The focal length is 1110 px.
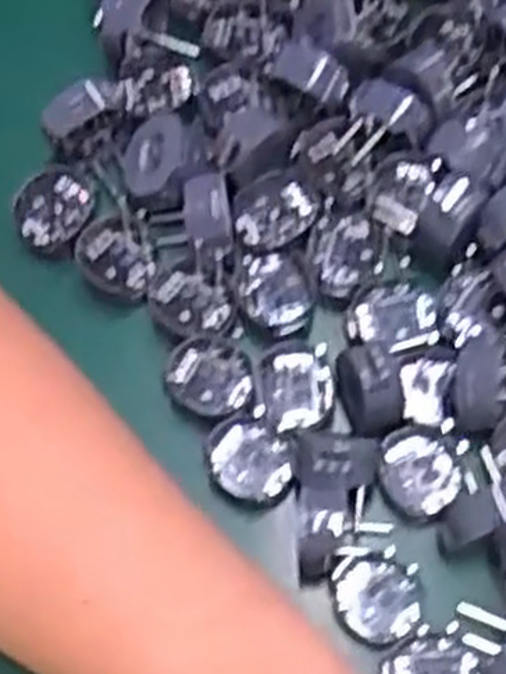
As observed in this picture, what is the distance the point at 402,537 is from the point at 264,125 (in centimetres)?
14.2

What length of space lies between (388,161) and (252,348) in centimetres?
7.8

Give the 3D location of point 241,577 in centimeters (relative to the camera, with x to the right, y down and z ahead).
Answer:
(-0.3, 6.3, 28.7)

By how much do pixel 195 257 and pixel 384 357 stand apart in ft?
0.232

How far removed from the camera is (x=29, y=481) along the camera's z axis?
0.282 metres

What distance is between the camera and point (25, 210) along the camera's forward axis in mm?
384

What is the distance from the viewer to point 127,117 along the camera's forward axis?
39.3cm

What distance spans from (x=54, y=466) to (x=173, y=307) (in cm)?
9.6

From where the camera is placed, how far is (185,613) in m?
0.274

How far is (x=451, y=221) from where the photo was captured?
1.145 ft

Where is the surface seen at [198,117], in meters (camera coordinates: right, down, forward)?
(-0.019, -0.074, 0.396)

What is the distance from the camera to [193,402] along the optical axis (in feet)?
1.165

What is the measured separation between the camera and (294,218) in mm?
374

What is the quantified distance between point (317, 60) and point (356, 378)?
111mm

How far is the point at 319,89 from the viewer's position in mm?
386

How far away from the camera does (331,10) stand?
1.266 ft

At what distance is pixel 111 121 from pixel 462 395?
0.498 ft

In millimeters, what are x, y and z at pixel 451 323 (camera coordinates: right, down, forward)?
(64, -4, 363)
